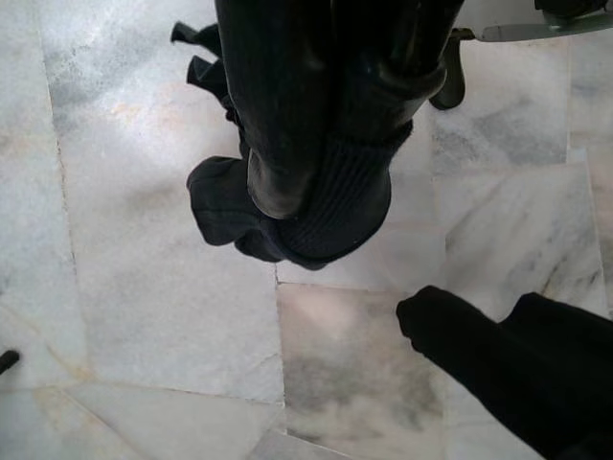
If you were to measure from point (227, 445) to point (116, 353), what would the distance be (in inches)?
9.71

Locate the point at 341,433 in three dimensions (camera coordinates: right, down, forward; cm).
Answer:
(6.4, 35.7, 69.4)

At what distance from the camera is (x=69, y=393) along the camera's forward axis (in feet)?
2.005

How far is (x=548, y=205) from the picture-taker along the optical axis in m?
0.689

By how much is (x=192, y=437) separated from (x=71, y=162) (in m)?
0.486

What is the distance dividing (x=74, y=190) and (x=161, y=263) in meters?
0.166

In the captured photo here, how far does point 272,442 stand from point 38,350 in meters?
0.410

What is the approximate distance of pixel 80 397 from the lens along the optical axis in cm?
61.5

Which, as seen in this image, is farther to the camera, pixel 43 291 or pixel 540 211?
pixel 540 211

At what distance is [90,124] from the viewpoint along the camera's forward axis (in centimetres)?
56.6

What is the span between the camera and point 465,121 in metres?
0.640

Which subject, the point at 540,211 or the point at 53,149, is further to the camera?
the point at 540,211

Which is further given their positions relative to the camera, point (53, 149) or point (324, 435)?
point (324, 435)

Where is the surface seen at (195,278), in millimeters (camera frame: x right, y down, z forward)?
(-176, 67, 617)

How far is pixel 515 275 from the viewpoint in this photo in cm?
69.9

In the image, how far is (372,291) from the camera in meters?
0.660

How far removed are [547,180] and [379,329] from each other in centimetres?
39.9

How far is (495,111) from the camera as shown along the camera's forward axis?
64.7cm

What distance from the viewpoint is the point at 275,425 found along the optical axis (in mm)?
671

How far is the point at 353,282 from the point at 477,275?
0.746 feet

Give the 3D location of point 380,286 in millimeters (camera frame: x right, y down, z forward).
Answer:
(128, 85, 660)
